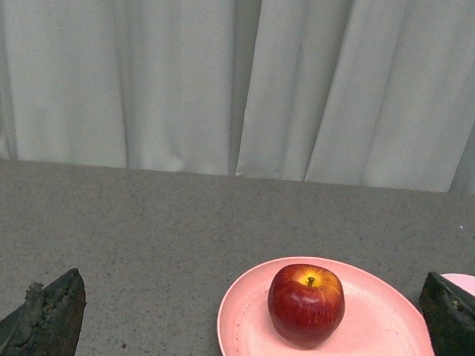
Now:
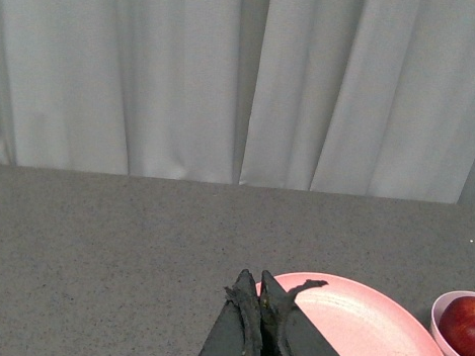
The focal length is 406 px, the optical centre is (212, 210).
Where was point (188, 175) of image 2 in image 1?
[186, 167]
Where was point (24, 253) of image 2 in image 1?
[27, 242]
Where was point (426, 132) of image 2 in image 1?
[417, 123]
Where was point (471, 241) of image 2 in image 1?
[461, 227]
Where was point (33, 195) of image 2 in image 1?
[35, 188]
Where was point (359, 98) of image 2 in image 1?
[350, 90]
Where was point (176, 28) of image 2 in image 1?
[173, 23]
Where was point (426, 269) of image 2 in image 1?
[418, 254]
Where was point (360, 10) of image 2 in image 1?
[350, 4]
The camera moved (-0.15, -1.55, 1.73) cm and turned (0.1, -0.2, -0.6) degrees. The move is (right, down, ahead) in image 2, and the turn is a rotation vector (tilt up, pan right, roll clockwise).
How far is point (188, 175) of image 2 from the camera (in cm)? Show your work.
Same point in image 1: (186, 167)
Lens distortion: small
With the camera's turn undone = (186, 167) rotated by (-0.1, 0.2, 0.6) degrees = (188, 167)
Disparity in y = 167 - 175 = -8 px, too small to triangulate
Depth: about 73.6 cm
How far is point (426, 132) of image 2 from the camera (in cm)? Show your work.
Same point in image 1: (417, 123)
Lens distortion: small
With the camera's turn undone = (417, 123) rotated by (-0.1, 0.2, 0.6) degrees = (420, 126)
Disparity in x = 420 - 426 = -6 px, too small to triangulate
Depth: about 64.9 cm
